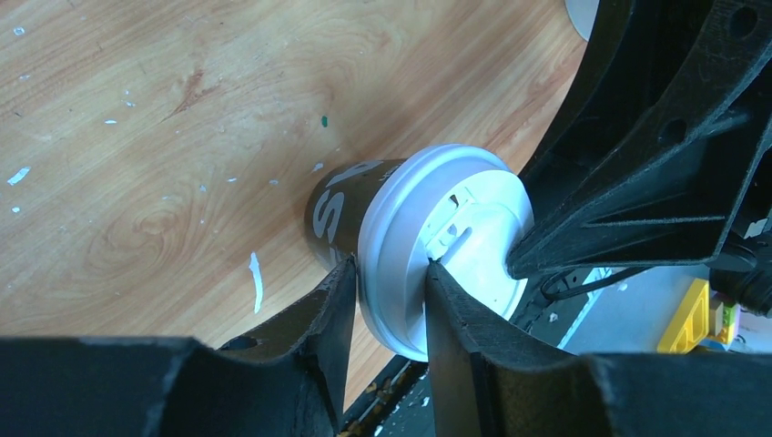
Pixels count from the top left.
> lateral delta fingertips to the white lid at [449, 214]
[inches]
right 0.8 inches
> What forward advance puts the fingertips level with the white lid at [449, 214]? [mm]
9 millimetres
